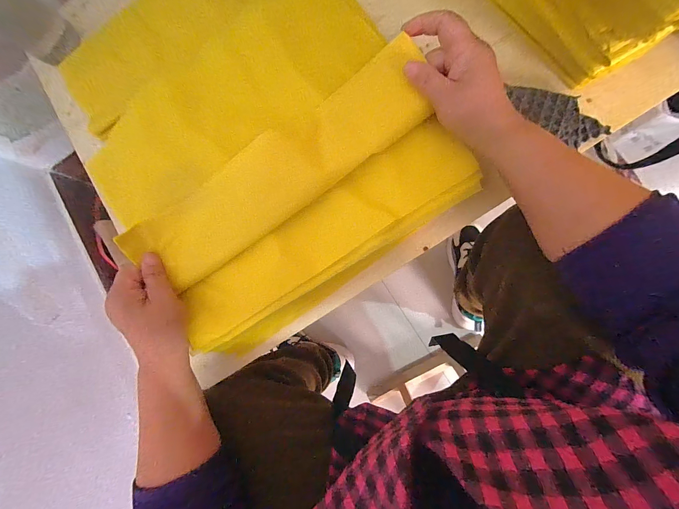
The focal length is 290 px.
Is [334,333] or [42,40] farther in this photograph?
[334,333]

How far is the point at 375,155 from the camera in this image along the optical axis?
28.7cm

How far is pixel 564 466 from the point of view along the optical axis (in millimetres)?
153

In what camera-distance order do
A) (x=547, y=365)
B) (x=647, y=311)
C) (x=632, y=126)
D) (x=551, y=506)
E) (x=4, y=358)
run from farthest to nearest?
(x=632, y=126)
(x=4, y=358)
(x=547, y=365)
(x=647, y=311)
(x=551, y=506)

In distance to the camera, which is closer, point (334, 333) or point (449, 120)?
point (449, 120)

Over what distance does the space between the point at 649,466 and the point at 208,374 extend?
1.278 feet

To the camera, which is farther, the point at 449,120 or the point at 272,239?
the point at 272,239

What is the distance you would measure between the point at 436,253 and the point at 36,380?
0.898 meters

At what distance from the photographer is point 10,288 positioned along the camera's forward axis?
1.851ft

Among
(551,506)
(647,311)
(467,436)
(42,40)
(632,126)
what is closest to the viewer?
(551,506)

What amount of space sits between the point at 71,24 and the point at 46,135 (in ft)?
1.462

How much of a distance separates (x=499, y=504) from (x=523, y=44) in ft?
1.491

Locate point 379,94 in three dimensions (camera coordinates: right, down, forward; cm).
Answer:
(3.9, -15.8, 28.3)

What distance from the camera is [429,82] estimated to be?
0.267 metres

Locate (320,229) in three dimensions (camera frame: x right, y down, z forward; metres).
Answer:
(-0.020, -0.026, 0.298)

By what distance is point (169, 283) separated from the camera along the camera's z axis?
12.05 inches

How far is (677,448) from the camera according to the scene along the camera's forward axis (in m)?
0.128

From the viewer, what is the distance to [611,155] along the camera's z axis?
0.678 metres

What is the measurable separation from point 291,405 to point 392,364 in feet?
1.328

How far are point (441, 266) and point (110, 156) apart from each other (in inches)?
27.40

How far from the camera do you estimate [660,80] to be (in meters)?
0.325

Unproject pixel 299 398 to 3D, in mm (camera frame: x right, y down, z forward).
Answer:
(-59, 210, 417)

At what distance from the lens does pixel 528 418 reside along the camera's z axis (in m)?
0.181
